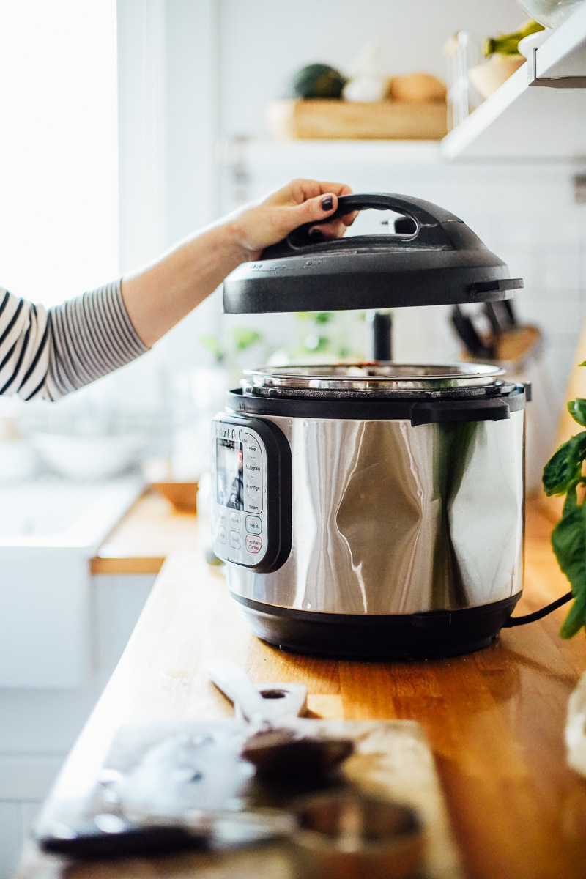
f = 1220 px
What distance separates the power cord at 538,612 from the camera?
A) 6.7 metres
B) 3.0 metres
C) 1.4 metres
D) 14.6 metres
C)
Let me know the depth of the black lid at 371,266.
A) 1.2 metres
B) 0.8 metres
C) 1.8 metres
A)
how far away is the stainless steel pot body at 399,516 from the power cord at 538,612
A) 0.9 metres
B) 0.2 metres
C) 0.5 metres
B)
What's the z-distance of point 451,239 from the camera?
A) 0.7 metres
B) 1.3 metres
B)
